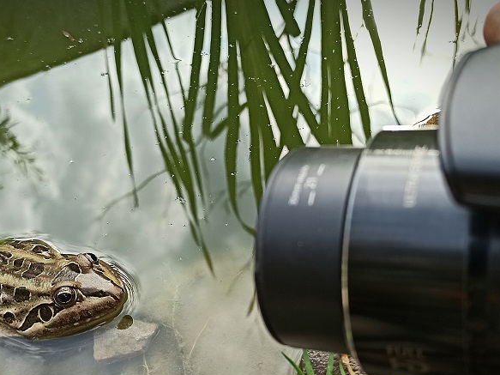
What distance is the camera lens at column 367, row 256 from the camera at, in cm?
31.3 cm.
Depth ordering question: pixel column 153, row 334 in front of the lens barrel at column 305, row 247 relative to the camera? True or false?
False.
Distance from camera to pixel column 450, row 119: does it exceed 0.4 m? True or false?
False.
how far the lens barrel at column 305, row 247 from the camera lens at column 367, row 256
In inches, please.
0.8 in.
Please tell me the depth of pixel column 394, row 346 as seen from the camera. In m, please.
0.320 m.
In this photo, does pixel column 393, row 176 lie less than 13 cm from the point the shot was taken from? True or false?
False.
